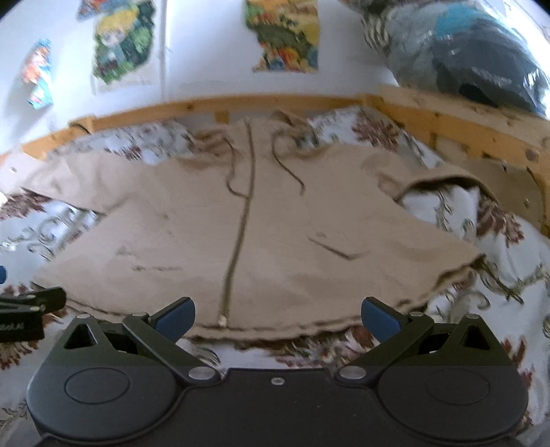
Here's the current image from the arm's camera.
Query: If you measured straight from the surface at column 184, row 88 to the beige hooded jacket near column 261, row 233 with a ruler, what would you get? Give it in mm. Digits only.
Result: 688
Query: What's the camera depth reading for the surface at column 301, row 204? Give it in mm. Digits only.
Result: 489
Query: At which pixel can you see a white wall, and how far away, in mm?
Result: column 206, row 51, 688 millimetres
